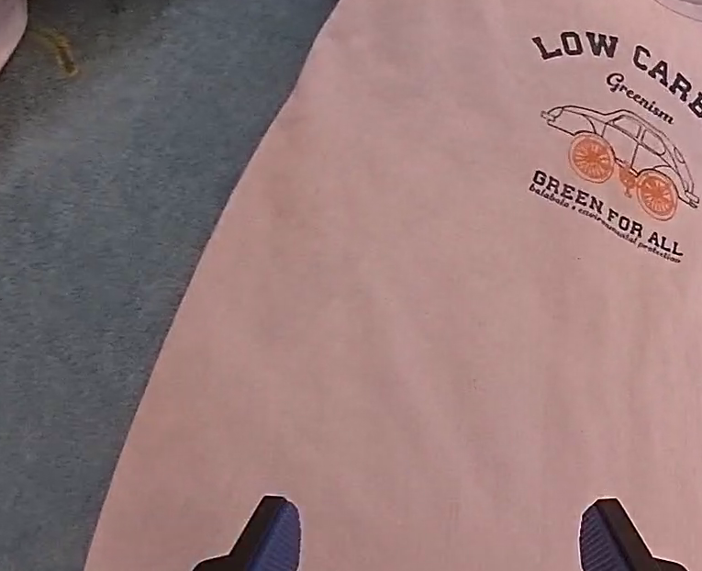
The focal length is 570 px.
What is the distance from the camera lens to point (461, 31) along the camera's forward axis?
0.789 feet

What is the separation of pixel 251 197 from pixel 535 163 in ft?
0.413

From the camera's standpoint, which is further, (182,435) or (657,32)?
(657,32)

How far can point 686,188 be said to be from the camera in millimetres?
257

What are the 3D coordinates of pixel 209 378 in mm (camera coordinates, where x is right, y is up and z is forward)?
(-52, -33, 198)

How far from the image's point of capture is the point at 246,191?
0.218 meters

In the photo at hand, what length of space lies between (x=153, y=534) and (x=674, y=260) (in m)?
0.258

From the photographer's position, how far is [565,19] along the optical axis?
254mm

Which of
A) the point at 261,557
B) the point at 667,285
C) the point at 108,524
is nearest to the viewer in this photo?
the point at 261,557

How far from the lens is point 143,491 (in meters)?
0.178

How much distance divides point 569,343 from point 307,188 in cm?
12.5

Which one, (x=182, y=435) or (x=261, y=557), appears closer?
(x=261, y=557)

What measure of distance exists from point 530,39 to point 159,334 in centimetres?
21.5

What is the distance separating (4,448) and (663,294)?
11.50 inches

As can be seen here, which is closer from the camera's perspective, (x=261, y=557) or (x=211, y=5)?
(x=261, y=557)

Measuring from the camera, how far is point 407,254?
22.2 cm

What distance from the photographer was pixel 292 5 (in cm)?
28.1

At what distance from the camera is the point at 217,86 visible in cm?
25.4

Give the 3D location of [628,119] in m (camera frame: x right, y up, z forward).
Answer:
(0.138, 0.088, 0.254)

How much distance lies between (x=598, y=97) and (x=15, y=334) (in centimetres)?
28.5

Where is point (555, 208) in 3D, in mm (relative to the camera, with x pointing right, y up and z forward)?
(91, 36, 240)

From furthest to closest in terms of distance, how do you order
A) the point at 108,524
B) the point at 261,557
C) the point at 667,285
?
the point at 667,285 → the point at 108,524 → the point at 261,557

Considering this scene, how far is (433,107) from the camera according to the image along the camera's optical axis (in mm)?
236
